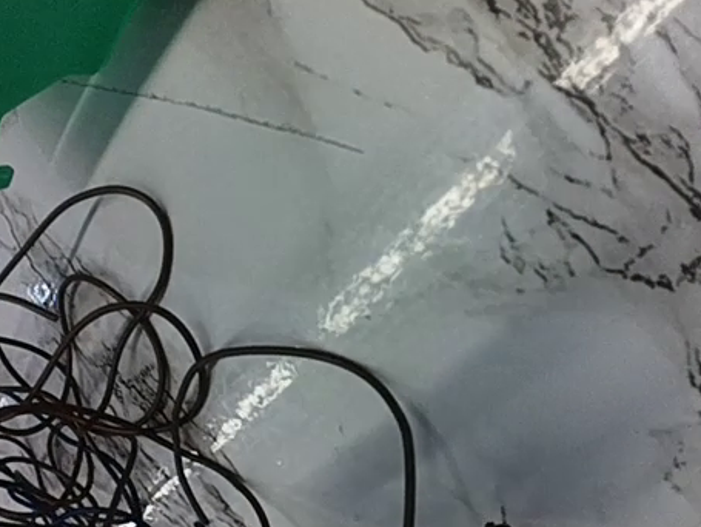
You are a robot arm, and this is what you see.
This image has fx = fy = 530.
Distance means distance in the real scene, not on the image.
straight-line distance pixel column 211, row 330 to pixel column 111, row 365:
4 cm
pixel column 310, row 271 depth from viewpoint:
10 cm
distance from camera to pixel column 669, row 319:
8 cm
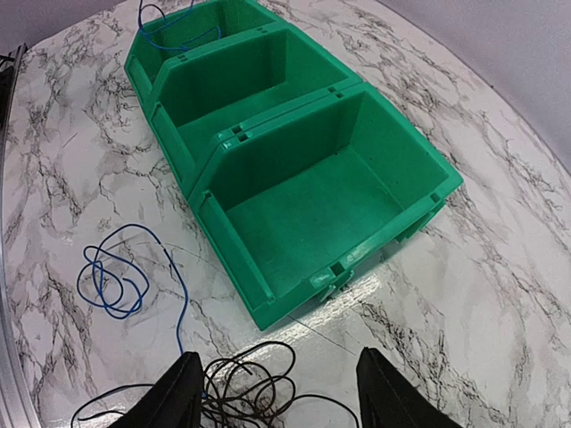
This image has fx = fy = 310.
straight-line distance pixel column 32, row 193 to pixel column 97, row 338:
20 cm
pixel column 164, row 33 depth from viewpoint:
33 cm
distance from camera to pixel column 428, row 138:
32 cm
